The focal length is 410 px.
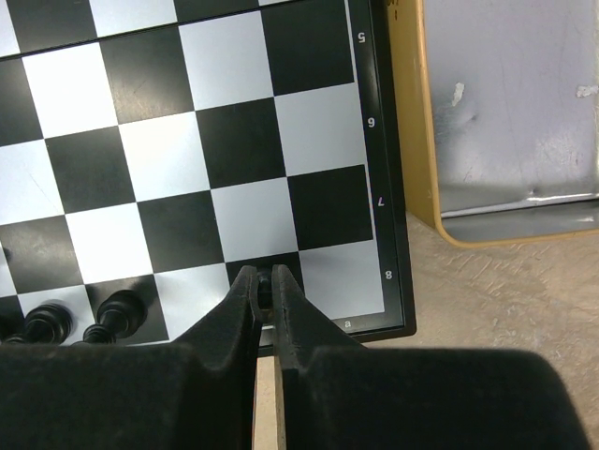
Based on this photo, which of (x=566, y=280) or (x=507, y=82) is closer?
(x=507, y=82)

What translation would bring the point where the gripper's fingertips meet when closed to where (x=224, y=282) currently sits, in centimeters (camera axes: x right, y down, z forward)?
(-2.0, 0.7, 2.4)

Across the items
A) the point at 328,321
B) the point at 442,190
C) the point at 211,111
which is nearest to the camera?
the point at 328,321

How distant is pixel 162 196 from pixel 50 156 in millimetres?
48

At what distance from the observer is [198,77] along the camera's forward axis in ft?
0.510

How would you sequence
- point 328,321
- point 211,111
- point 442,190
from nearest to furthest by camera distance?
point 328,321, point 211,111, point 442,190

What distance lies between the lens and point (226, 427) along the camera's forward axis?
56 mm

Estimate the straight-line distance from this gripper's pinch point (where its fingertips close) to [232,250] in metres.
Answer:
0.027

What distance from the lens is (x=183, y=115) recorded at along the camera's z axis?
15.8 cm

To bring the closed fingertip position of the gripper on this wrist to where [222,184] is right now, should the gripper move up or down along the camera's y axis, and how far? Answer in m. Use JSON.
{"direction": "up", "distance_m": 0.034}

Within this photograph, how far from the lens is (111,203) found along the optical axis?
0.163 m

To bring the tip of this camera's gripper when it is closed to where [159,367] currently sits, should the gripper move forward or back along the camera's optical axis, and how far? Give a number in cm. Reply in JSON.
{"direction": "back", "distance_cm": 11.6}

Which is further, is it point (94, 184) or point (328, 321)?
point (94, 184)

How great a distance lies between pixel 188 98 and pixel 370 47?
0.072m

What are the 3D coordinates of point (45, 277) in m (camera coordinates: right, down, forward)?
(-0.111, 0.023, 0.169)

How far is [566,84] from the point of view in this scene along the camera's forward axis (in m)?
0.176

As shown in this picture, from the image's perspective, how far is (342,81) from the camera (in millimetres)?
158

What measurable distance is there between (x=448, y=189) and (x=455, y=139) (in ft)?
0.071

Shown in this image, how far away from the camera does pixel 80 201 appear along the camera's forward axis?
163 millimetres

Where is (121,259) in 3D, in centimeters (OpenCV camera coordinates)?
(-7.6, 1.5, 16.8)

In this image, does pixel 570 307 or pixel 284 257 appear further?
pixel 570 307

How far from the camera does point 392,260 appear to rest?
0.572ft

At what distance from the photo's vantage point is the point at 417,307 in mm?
197

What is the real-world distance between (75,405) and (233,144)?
0.140 meters

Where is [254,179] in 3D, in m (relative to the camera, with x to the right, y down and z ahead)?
(-0.019, -0.018, 0.164)

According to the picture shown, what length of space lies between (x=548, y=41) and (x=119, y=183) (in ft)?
0.605

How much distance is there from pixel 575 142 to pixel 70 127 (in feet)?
0.690
